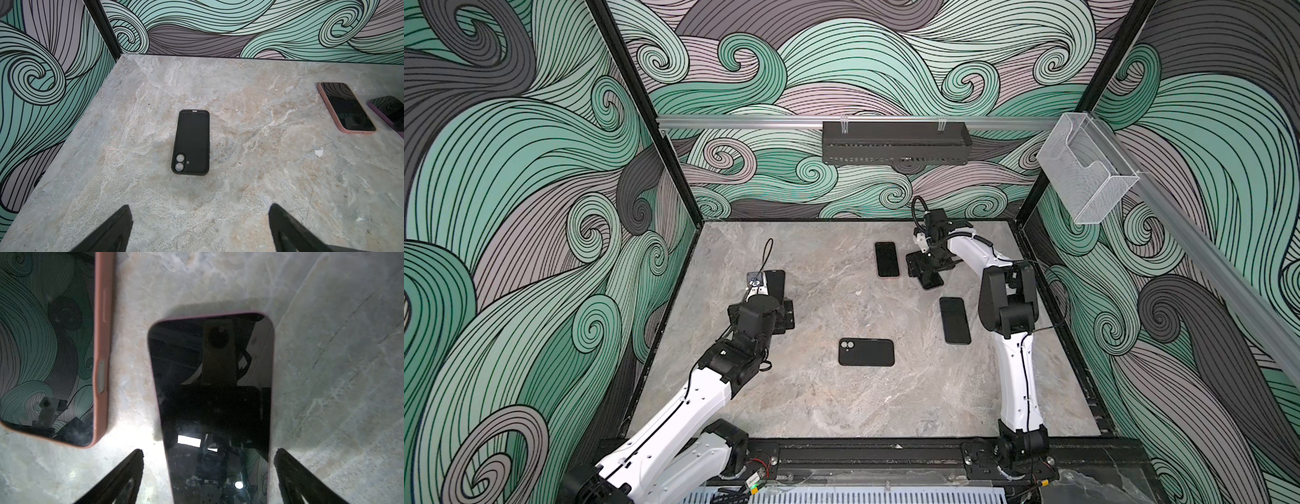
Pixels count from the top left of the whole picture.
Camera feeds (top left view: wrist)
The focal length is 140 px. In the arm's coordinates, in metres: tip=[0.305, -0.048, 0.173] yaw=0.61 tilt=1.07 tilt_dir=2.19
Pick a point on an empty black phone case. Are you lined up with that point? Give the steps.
Empty black phone case: pixel (192, 141)
Where the gripper would land if lowered vertically: (199, 225)
Offset right in the picture ≈ -0.014 m
Offset up in the picture ≈ 0.144 m
Picture right, in the arm's axes = (cos(yaw), sin(yaw)) = (cos(0.61), sin(0.61)) = (0.820, 0.573)
Picture up, in the arm's axes = (-sin(yaw), cos(yaw)) = (-0.573, 0.820)
Move = offset right × picture right + offset up × picture up = -0.014 × (0.820, 0.573) + 0.144 × (-0.573, 0.820) = (-0.094, 0.110) m
New position = tip + move = (0.305, -0.048) + (-0.094, 0.110) = (0.211, 0.062) m
Distance to move = √((-0.094)² + 0.110²) = 0.145 m
Lined up (within 0.02 m)? 0.145 ≥ 0.02, so no
